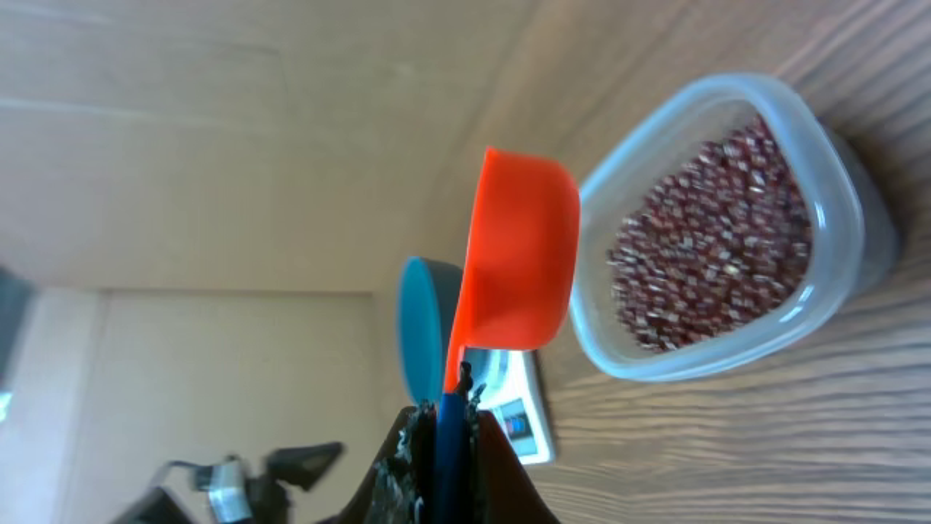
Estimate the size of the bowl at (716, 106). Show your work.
True size ≈ 16.0 cm
Edges: (579, 339), (840, 139)
Apparent size = √((840 − 579)² + (339 − 139)²) = 329 px
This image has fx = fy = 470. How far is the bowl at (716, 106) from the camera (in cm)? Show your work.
Depth = focal length × true size / apparent size = 470 × 16.0 / 329 = 22.9 cm
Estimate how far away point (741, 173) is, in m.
0.227
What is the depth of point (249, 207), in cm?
79.8
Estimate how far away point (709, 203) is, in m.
0.244
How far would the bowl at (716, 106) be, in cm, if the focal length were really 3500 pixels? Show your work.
Depth = focal length × true size / apparent size = 3500 × 16.0 / 329 = 170.2 cm
